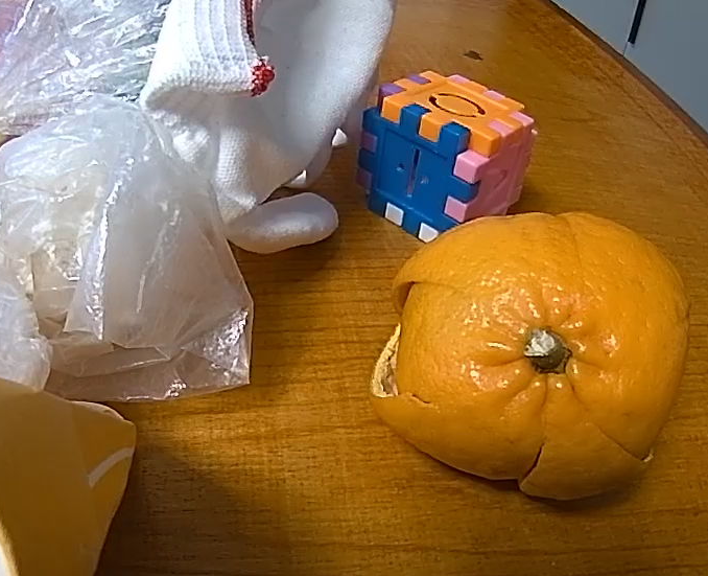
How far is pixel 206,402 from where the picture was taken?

13.2 cm

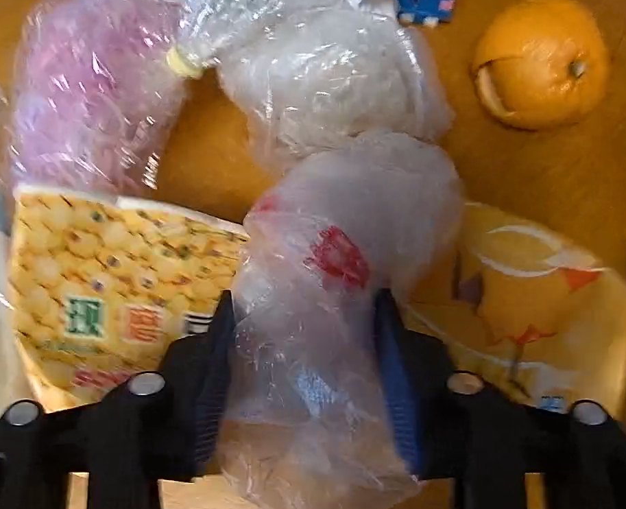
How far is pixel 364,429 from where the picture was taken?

8.6 cm

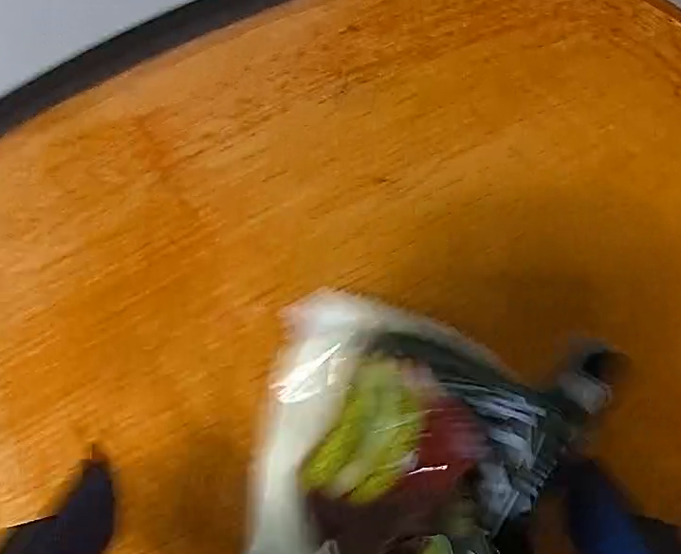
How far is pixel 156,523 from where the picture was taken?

13.1 cm

